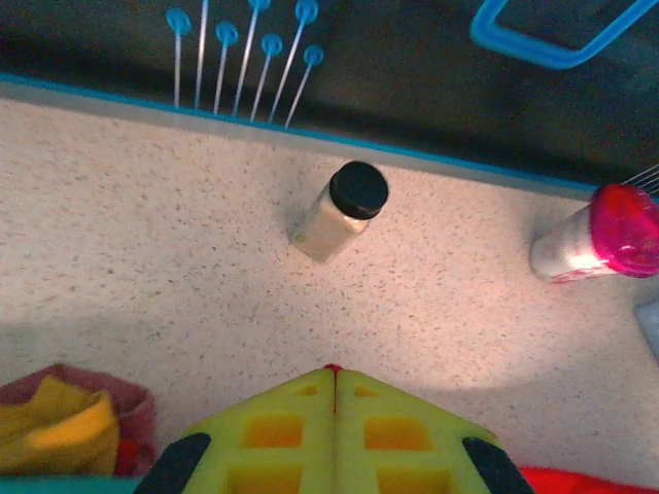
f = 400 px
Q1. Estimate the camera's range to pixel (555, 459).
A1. 38 centimetres

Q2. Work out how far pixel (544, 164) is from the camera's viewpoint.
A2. 53 centimetres

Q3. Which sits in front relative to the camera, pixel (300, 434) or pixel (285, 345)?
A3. Pixel (300, 434)

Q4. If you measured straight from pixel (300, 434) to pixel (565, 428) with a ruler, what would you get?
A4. 44 centimetres

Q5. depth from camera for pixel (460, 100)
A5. 40 centimetres

